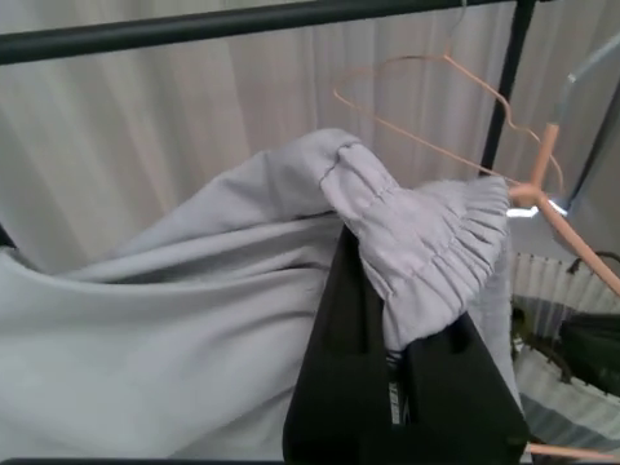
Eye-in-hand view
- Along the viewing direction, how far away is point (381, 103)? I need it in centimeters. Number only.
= 131.4
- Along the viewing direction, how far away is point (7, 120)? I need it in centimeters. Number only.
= 104.5
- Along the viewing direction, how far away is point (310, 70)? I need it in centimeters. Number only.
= 118.3
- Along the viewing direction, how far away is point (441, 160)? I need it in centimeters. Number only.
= 155.5
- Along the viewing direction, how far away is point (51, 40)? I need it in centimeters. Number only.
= 40.1
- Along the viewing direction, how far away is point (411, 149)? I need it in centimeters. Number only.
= 146.6
